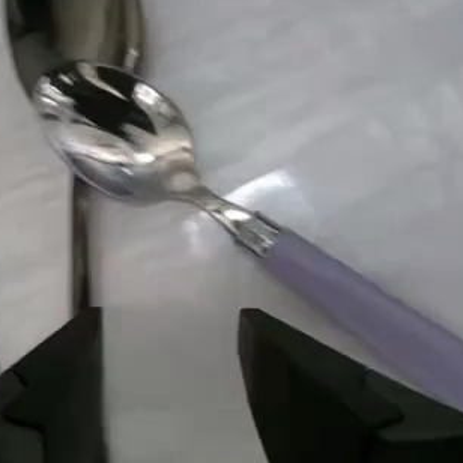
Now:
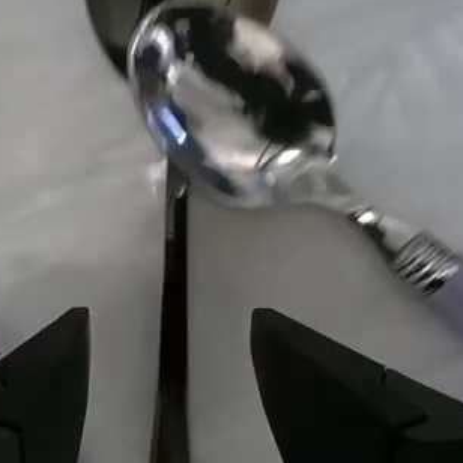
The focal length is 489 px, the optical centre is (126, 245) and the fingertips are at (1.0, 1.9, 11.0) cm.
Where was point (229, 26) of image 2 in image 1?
[101, 71]
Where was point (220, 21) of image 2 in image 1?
[94, 68]
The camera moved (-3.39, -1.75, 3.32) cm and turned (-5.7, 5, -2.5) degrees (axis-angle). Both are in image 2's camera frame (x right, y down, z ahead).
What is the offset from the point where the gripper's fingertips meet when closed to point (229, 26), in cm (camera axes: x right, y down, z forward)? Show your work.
Same point in image 1: (101, 71)
Lens distortion: small
With the camera's turn undone = (101, 71) rotated by (5.7, -5, 2.5) degrees = (65, 10)
Disparity in x = 65 − 229 = -164 px
Pixels from centre = 65 − 126 = -61 px
Depth = (focal length × move right − pixels from centre × move ahead) / disparity = (489 × (-3.39) − (-61) × 3.32) / (-164) = (-1657.71 − (-202.52)) / (-164) = -1455.19 / (-164) = 8.9 cm
Right of the camera = (x − centre x) × depth / focal length = (229 − 126) × 8.9 / 489 = 1.9 cm
Down from the camera = (y − centre y) × depth / focal length = (26 − 245) × 8.9 / 489 = -4.0 cm
From the fingertips = (right, down, depth) − fingertips = (1.9, -4.0, 8.9) − (1.0, 1.9, 11.0) = (0.9, -5.9, -2.1) cm
Between the fingers? no
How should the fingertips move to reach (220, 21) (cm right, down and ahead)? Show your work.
Same point in image 1: (94, 68)
Lens distortion: small
With the camera's turn undone = (94, 68) rotated by (5.7, -5, 2.5) degrees = (58, 6)
Disparity in x = 58 − 220 = -162 px
Pixels from centre = 58 − 126 = -68 px
Depth = (focal length × move right − pixels from centre × move ahead) / disparity = (489 × (-3.39) − (-68) × 3.32) / (-162) = (-1657.71 − (-225.76)) / (-162) = -1431.95 / (-162) = 8.8 cm
Right of the camera = (x − centre x) × depth / focal length = (220 − 126) × 8.8 / 489 = 1.7 cm
Down from the camera = (y − centre y) × depth / focal length = (21 − 245) × 8.8 / 489 = -4.0 cm
From the fingertips = (right, down, depth) − fingertips = (1.7, -4.0, 8.8) − (1.0, 1.9, 11.0) = (0.7, -5.9, -2.2) cm
Between the fingers? no
